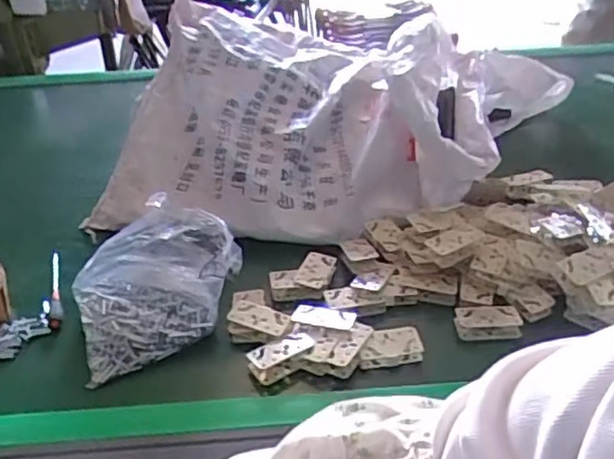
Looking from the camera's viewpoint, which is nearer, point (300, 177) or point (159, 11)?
point (300, 177)

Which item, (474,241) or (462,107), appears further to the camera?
(462,107)

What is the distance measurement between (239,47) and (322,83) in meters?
0.172

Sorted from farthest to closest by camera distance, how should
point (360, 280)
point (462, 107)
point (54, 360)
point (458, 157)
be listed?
point (462, 107)
point (458, 157)
point (360, 280)
point (54, 360)

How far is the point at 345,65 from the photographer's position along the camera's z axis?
1312mm

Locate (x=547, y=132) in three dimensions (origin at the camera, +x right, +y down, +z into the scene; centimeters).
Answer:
(48.6, -19.6, 130.6)

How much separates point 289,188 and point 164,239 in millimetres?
232

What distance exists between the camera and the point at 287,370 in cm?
78.0

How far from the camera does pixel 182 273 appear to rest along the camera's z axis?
864 mm

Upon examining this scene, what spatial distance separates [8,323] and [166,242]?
0.783 ft

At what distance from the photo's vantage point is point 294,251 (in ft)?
3.309

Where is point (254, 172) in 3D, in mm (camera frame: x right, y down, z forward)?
(-83, -90, 1011)

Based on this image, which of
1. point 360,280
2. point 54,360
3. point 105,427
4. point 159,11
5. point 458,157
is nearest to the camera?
point 105,427

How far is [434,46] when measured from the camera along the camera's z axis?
44.20 inches

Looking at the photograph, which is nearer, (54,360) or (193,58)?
(54,360)

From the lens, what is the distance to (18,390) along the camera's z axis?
0.782 meters

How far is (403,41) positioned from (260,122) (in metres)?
0.282

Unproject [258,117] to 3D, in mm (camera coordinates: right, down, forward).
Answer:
(-82, -191, 1090)

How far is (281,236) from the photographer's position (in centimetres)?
98.9

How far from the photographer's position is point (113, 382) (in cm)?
78.4

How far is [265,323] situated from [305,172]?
302 millimetres

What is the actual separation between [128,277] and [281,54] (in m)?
0.574

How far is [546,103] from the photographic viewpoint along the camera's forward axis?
1350mm
